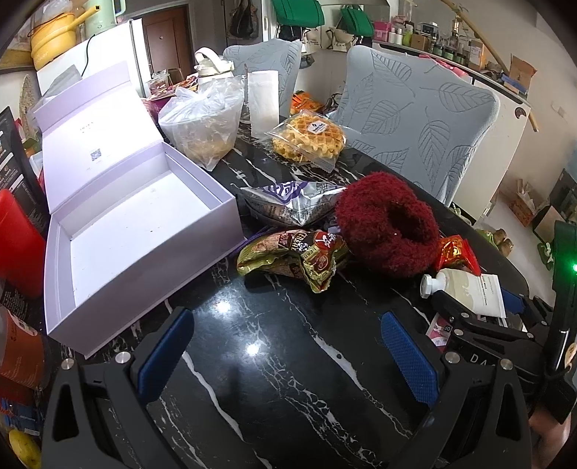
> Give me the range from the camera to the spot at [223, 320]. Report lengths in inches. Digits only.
7.0
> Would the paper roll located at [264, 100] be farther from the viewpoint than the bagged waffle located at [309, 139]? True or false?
true
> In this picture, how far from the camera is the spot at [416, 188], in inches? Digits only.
12.1
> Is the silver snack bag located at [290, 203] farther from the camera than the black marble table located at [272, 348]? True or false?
true
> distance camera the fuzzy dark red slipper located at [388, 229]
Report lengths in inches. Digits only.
6.3
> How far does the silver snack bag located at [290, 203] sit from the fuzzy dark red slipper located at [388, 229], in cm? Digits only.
9.5
